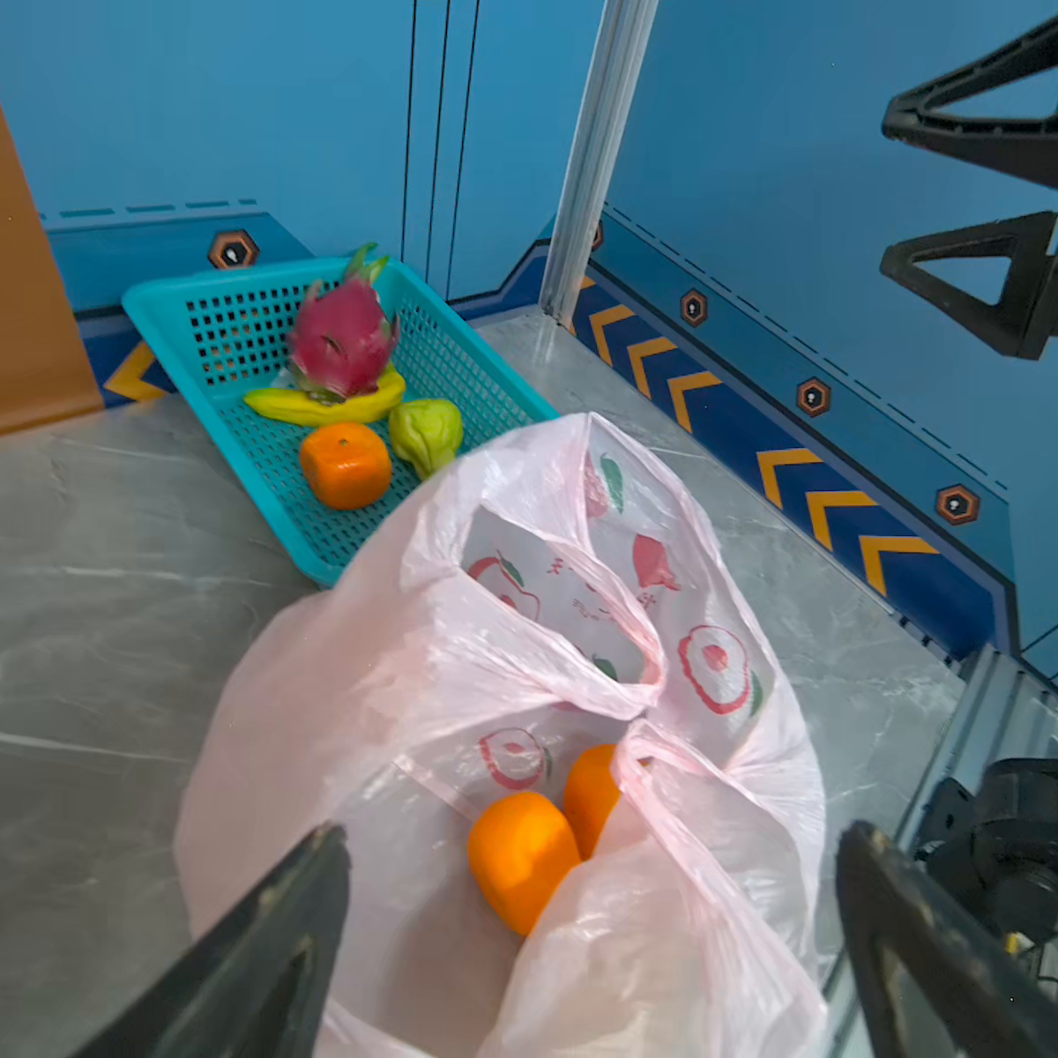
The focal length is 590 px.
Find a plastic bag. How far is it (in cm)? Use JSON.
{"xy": [459, 655], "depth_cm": 21.5}
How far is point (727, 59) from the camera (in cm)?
65.7
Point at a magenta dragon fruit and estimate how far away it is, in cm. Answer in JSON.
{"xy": [342, 332], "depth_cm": 54.2}
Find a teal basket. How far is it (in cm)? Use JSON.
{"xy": [212, 321], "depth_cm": 55.3}
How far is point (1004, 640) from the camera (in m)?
0.683
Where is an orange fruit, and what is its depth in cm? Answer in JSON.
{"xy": [589, 795], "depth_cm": 39.5}
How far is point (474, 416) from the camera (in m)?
0.625
